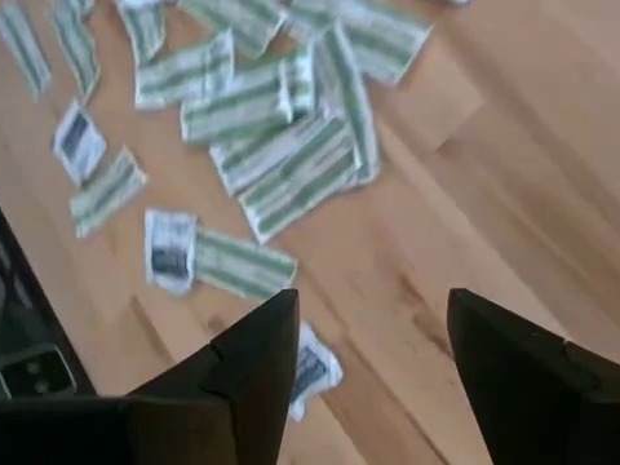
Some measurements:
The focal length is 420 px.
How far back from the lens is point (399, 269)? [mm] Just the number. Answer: 218
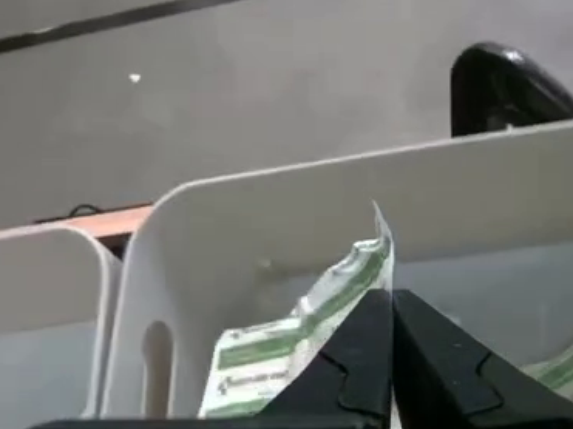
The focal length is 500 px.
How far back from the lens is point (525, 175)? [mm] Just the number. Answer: 156
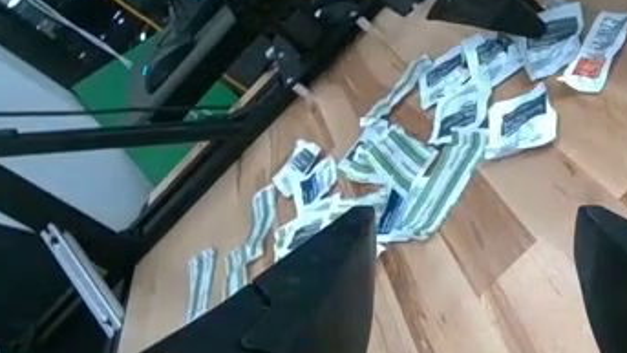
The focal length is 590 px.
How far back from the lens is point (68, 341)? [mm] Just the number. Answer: 835
